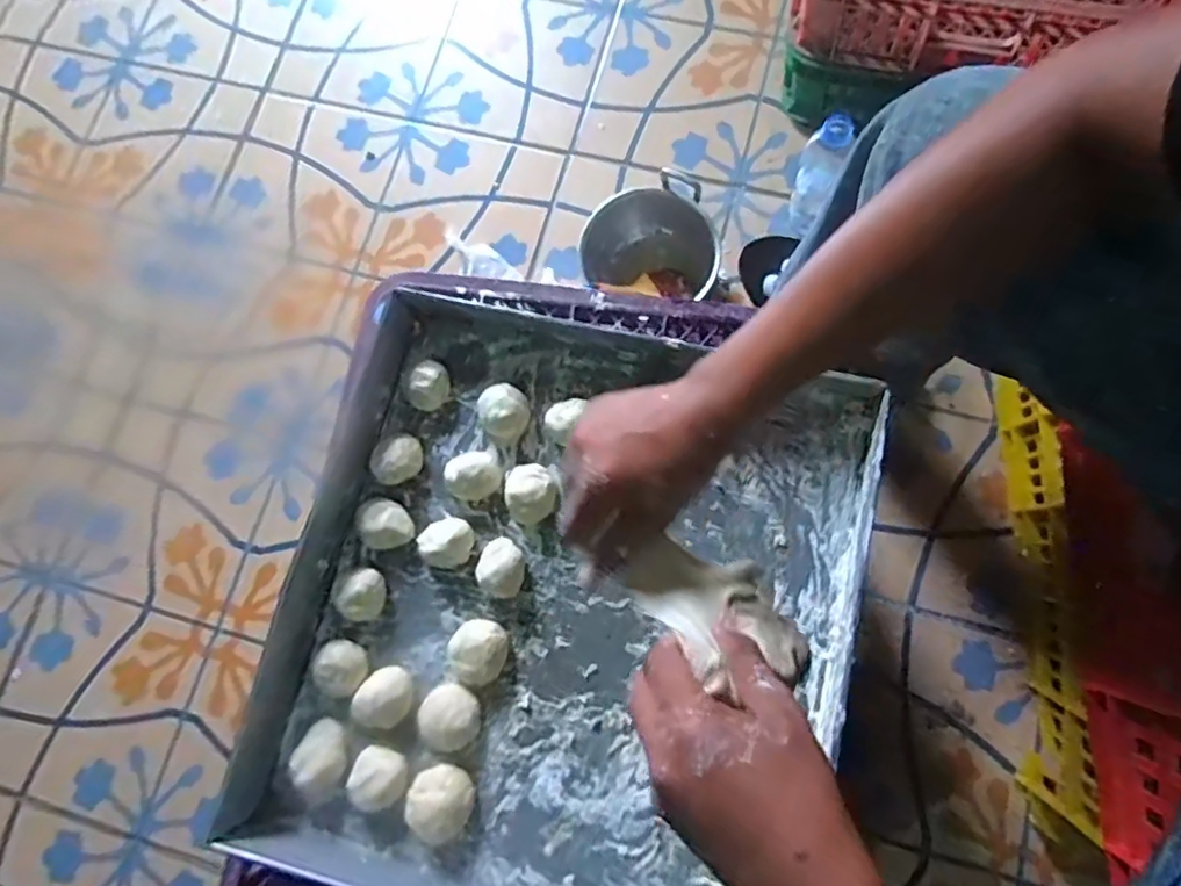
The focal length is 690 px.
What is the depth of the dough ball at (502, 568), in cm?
59.2
